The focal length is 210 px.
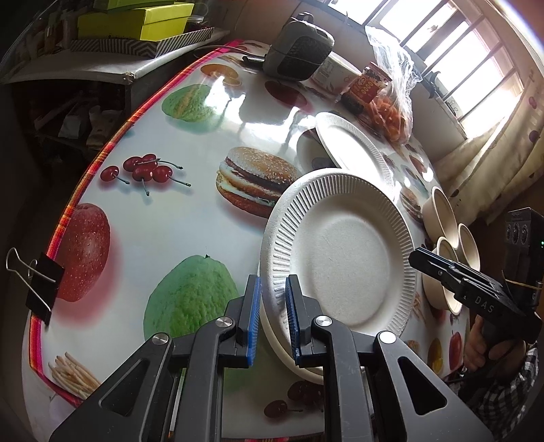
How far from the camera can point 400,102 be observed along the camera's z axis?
39.7cm

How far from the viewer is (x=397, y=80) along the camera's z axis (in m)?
0.37

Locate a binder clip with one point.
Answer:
[37,282]

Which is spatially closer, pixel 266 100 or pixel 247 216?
pixel 247 216

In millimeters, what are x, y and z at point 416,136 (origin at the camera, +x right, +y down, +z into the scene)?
(599, -377, 644)

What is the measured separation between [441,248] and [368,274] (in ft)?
0.74

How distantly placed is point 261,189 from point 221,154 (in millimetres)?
55

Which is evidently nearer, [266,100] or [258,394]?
[258,394]

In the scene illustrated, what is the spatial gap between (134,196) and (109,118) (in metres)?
0.47

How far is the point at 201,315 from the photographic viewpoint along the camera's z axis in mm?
133

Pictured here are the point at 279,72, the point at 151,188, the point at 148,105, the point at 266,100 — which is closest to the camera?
the point at 151,188

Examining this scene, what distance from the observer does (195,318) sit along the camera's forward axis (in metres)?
0.13

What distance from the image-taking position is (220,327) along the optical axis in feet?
0.24

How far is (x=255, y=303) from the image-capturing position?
0.305 ft

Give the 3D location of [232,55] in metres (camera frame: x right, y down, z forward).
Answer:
(-0.077, -0.350, 0.312)

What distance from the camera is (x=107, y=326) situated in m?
0.10

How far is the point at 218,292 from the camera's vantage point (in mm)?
145

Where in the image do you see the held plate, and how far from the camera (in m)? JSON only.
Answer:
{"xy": [343, 258], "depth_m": 0.164}

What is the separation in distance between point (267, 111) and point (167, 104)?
0.14 meters
